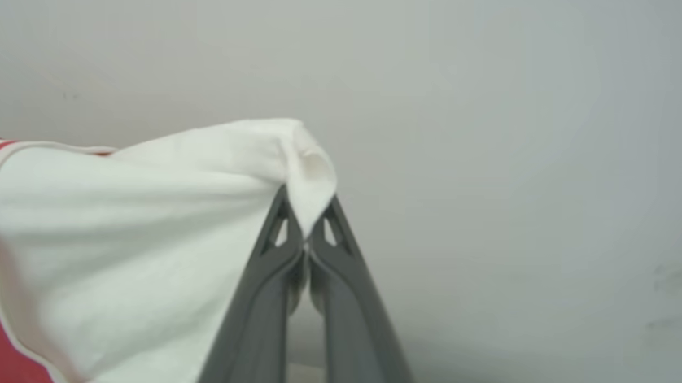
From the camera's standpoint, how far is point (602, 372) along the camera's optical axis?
622 mm

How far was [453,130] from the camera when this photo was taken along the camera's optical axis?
1.405 ft

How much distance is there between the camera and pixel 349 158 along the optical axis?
44.8 centimetres

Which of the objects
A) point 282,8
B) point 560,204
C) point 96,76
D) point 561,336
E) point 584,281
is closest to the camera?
point 282,8

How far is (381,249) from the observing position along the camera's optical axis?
52.3 centimetres

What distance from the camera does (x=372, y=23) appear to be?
36.8 cm

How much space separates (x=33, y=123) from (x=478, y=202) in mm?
535

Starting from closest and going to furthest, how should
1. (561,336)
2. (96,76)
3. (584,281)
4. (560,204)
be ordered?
(96,76), (560,204), (584,281), (561,336)

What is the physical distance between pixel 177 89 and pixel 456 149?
0.308 m

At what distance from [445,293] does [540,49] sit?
0.334m

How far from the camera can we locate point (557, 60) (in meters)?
0.388

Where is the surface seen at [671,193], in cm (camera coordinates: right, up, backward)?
(36.9, -0.2, -47.1)

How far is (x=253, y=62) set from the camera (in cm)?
38.8

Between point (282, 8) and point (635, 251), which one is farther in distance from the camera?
point (635, 251)

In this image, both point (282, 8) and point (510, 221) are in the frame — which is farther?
point (510, 221)

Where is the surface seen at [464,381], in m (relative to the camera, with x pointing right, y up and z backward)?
(0.186, -0.290, -0.637)

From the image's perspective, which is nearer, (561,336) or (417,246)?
(417,246)

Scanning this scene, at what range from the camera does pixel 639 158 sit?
1.466ft

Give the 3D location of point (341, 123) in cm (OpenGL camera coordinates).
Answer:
(0.0, 7.4, -42.4)

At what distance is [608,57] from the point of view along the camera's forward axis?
386 millimetres

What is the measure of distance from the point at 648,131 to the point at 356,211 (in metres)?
0.314

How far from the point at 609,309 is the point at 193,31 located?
0.640 metres

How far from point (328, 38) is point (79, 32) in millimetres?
258
